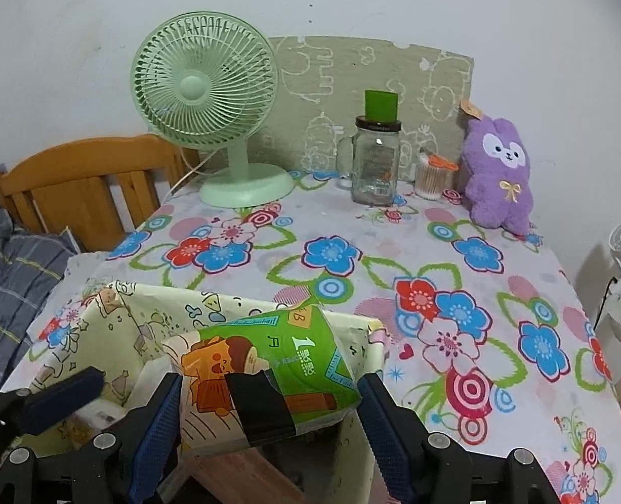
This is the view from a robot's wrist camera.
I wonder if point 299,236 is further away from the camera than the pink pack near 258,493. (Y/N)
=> Y
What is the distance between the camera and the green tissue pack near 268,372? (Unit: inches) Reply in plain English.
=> The camera is separated from the green tissue pack near 268,372 by 4.1 inches.
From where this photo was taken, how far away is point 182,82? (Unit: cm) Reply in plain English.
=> From the lens, point 182,82 is about 34.5 centimeters away.
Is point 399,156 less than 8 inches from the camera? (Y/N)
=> N
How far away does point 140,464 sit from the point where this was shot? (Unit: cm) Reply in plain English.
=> The z-distance from the camera to point 140,464 is 5.7 centimeters.
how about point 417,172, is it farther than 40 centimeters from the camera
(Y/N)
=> Y
